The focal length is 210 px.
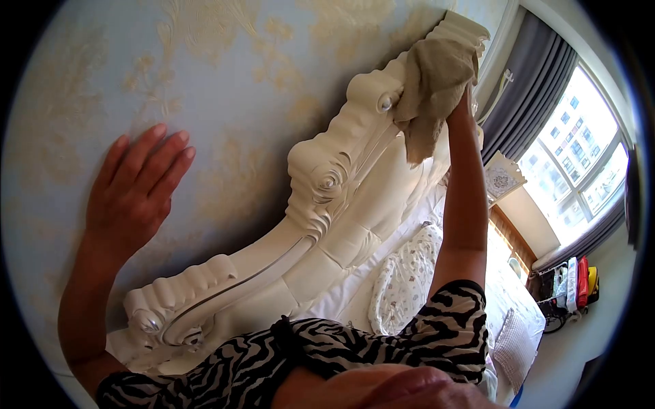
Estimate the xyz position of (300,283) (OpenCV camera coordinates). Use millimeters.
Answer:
(-47, 196, 456)

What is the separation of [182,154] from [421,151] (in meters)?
0.369

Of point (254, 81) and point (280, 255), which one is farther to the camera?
point (280, 255)

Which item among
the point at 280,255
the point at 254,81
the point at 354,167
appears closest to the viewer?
the point at 254,81

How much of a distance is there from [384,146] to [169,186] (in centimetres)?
32.1

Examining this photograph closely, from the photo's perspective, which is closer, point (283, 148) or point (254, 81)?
point (254, 81)

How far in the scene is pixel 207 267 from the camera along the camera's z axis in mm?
278

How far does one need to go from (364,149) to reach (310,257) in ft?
0.802

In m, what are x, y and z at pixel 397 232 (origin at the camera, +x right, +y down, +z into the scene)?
(0.504, 0.230, 1.308)

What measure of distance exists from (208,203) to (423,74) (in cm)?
37.8

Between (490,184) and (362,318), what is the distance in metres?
1.880

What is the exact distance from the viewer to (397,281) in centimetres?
99.7

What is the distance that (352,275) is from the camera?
41.98 inches

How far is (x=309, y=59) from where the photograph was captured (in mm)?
210

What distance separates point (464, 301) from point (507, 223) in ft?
10.785

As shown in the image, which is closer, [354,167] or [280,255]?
[354,167]

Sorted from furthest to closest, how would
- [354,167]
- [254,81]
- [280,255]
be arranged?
[280,255] > [354,167] > [254,81]

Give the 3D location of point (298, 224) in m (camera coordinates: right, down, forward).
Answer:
(-0.038, 0.045, 0.356)

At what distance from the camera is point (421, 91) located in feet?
0.909

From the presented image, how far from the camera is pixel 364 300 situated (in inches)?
40.23

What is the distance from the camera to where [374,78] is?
0.257 meters

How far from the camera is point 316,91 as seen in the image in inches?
10.35

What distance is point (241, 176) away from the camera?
287 mm
